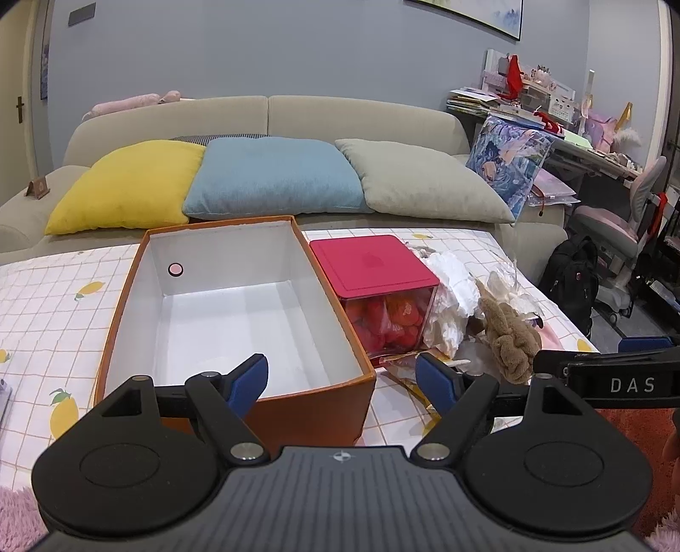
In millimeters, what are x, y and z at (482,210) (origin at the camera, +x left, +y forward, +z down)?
(-382, 781, -196)

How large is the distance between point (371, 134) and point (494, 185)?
24.98 inches

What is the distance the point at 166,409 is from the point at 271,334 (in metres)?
0.33

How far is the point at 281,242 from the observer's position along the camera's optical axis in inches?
18.07

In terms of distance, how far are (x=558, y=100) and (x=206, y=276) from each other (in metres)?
2.05

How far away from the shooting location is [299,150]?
0.80m

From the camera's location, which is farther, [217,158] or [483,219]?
[483,219]

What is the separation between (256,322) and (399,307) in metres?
0.20

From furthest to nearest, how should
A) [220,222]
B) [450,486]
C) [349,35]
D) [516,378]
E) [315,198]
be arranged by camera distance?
[349,35] > [315,198] > [220,222] > [516,378] > [450,486]

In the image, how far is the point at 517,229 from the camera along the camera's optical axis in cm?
91.0

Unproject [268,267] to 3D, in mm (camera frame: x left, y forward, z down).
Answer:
(113, 476, -23)

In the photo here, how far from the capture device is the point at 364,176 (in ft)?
2.52

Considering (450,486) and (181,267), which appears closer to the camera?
(450,486)

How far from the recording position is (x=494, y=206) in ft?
2.59

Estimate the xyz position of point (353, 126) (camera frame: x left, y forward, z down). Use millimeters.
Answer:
(-53, 1285, -696)

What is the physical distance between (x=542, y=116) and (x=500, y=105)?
209 mm

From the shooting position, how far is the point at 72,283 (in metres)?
0.43

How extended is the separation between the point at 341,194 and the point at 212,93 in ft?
3.40

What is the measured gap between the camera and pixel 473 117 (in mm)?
1404

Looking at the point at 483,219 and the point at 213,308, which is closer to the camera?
the point at 213,308

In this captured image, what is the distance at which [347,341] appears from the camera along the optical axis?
260 mm

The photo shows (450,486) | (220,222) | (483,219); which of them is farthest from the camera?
(483,219)

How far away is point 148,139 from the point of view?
1.06 m
